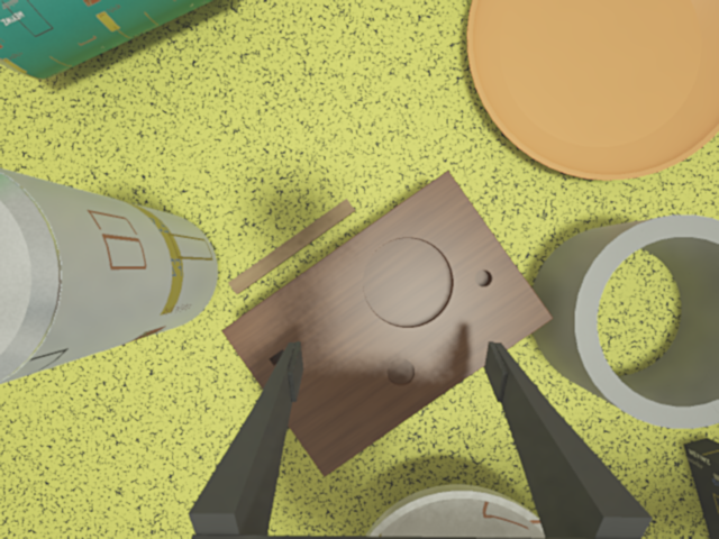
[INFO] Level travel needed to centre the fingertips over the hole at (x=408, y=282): 3.0 centimetres
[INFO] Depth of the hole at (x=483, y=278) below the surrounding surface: 0.7 centimetres
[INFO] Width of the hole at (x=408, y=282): 4.3 centimetres
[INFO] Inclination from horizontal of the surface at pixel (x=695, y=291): 90 deg
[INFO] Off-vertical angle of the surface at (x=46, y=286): 45 deg
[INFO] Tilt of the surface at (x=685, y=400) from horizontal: 90 deg
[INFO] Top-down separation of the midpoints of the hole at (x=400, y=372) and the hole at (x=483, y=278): 5.9 centimetres
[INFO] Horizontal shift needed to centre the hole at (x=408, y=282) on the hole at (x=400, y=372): 4.3 centimetres
